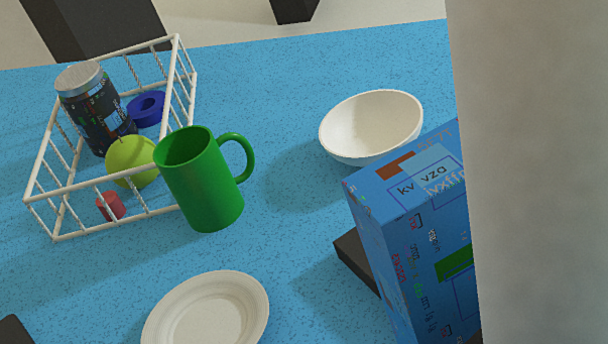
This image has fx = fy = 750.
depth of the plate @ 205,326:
792mm
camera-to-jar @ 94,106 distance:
1038mm
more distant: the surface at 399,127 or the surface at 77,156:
the surface at 77,156
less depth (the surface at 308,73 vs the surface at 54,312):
the surface at 54,312
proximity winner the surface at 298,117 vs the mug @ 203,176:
the mug @ 203,176
